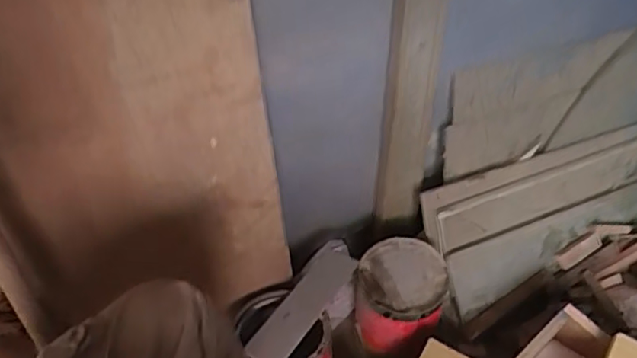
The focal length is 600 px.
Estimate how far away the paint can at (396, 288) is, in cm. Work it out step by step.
Edge pixels: (391, 237), (390, 352)
Actual size ≈ 20.1 cm
Size in the image = √((391 − 390)² + (352 − 237)²) = 115 px
Depth = focal length × actual size ÷ size in the image = 600 × 20.1 ÷ 115 = 104.9 cm
